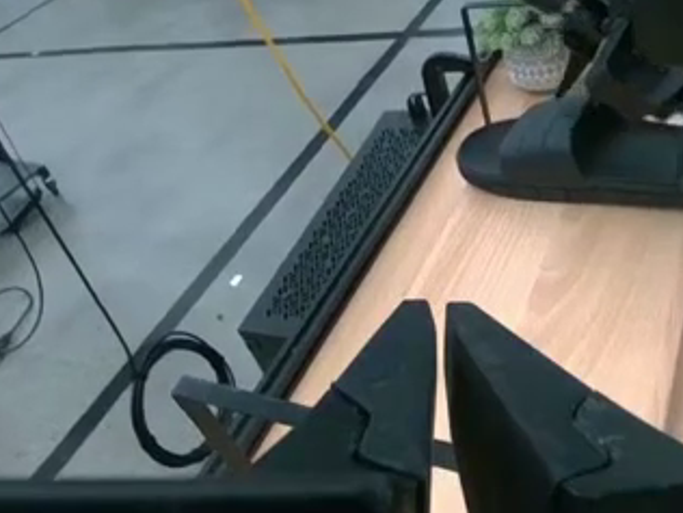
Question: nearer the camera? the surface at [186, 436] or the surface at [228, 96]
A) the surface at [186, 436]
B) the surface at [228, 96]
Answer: A

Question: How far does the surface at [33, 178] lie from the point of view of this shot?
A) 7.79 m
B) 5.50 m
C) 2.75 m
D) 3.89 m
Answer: C

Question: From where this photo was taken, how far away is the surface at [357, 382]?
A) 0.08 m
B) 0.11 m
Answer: A

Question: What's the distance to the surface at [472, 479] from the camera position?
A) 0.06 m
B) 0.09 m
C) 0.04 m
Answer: B

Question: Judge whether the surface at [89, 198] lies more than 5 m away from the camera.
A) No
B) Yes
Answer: A

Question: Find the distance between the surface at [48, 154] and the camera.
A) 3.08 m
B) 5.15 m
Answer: A

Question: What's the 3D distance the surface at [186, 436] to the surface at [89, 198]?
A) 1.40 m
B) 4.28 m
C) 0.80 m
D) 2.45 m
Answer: A

